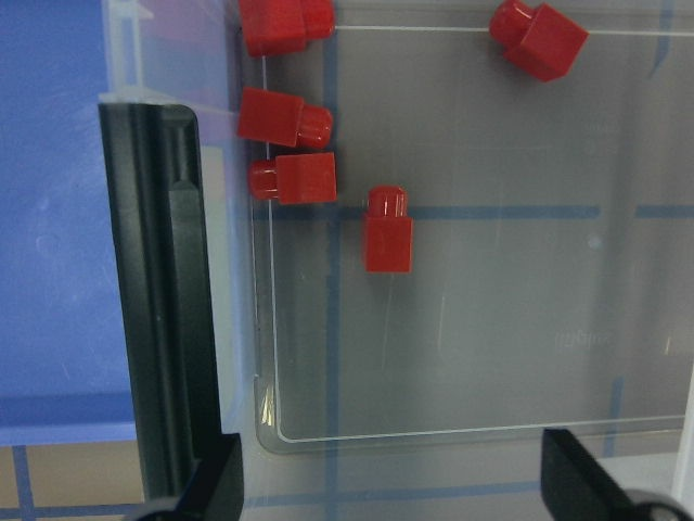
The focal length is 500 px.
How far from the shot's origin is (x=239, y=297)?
355 millimetres

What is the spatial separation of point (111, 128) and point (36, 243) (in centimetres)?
22.3

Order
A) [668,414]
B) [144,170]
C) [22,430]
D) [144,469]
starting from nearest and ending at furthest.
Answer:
1. [144,170]
2. [144,469]
3. [22,430]
4. [668,414]

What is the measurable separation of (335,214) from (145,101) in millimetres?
199

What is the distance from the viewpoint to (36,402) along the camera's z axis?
369mm

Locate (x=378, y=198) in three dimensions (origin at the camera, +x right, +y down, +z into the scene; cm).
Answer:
(2.0, -4.4, 33.9)

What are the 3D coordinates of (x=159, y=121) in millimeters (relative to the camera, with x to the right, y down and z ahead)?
(-68, -51, 181)

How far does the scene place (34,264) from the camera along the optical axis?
353mm

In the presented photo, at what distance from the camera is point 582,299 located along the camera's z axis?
1.309 ft

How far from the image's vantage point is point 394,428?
0.406 meters

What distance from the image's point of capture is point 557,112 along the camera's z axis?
365 millimetres

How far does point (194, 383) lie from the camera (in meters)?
0.204

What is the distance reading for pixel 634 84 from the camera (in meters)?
0.366

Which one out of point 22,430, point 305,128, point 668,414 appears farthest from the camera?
point 668,414

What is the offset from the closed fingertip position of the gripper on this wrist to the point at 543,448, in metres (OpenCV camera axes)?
(0.043, -0.004, -0.015)

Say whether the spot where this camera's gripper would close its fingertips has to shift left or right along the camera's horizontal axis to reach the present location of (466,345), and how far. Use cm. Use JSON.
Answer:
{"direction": "right", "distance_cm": 8.0}

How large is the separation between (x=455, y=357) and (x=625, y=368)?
14.5 cm

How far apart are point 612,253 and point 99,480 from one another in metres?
0.439

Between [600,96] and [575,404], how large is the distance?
24.4 centimetres

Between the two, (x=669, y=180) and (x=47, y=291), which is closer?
(x=47, y=291)

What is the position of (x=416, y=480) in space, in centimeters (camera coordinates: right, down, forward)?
(5.6, 18.1, 41.8)

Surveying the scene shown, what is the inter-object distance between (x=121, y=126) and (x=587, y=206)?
1.091 feet

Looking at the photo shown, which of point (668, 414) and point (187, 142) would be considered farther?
point (668, 414)

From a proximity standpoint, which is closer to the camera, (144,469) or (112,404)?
(144,469)

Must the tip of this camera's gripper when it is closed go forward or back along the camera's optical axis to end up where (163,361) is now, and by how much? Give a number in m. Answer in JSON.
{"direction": "forward", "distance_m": 0.036}

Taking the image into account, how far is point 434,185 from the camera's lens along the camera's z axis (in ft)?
1.211

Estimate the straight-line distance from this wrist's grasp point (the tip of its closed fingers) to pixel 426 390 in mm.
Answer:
251
